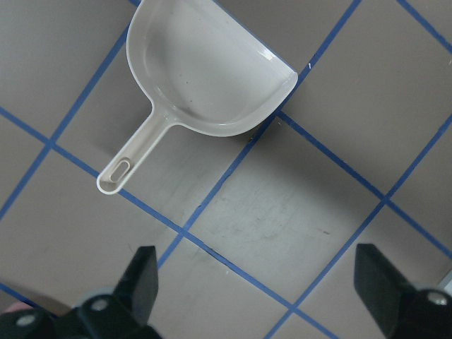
- fingertip plane to the dustpan handle at (134, 152) (inches): 10
- horizontal and vertical end effector correction for the dustpan handle at (134, 152) (inches; use signs: + is right and down): (-6, +0)
